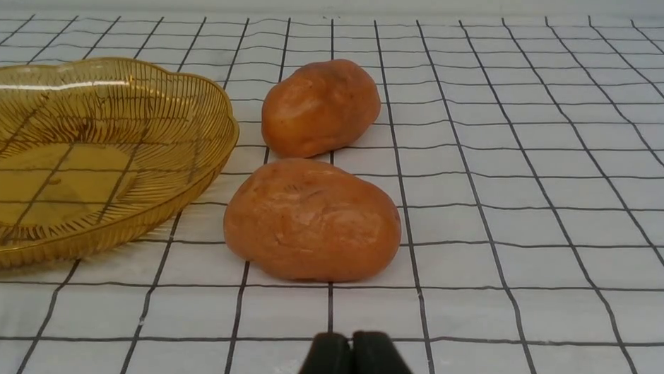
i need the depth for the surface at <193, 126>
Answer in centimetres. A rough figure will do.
46 centimetres
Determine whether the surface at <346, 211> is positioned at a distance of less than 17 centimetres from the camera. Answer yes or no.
No
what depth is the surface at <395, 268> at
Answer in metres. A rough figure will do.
0.36 metres
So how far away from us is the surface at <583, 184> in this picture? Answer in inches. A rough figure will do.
17 inches
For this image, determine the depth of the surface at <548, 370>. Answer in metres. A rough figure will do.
0.30 metres
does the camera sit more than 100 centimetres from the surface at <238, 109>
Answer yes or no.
No
